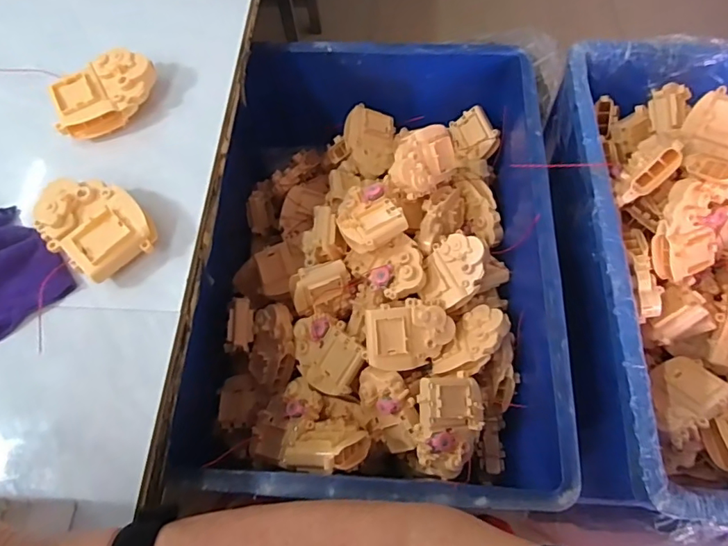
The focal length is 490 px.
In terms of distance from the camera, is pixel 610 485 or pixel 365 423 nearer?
pixel 610 485

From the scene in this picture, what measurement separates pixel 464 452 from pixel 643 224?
32.1 cm

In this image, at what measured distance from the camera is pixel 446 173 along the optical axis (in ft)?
1.99

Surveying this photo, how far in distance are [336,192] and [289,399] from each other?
26.2 cm

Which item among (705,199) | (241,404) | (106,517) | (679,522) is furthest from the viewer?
(241,404)

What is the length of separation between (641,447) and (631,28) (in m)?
1.50

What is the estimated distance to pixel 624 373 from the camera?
0.45m

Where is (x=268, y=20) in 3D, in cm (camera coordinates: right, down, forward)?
(-22.4, -59.5, 117.5)

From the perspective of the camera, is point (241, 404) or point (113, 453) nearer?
point (113, 453)

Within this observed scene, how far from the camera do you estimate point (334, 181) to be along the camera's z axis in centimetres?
64.8

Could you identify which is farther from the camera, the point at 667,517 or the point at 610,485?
the point at 610,485

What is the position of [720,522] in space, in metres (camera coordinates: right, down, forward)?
(0.289, 0.202, 0.391)

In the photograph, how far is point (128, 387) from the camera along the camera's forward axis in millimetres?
387

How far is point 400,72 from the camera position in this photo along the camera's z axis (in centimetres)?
64.7

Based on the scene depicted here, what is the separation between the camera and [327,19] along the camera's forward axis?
61.51 inches

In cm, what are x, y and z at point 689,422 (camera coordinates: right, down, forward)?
(31.9, 14.6, 47.3)

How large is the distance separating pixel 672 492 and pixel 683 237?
0.24 metres

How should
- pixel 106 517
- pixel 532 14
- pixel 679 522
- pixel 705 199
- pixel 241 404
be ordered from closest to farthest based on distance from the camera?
pixel 106 517 → pixel 679 522 → pixel 705 199 → pixel 241 404 → pixel 532 14

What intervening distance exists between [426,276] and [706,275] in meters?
0.32

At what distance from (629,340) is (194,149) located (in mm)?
446

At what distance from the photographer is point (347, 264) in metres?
0.58

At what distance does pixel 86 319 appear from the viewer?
0.41m

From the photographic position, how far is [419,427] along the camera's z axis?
49.4cm
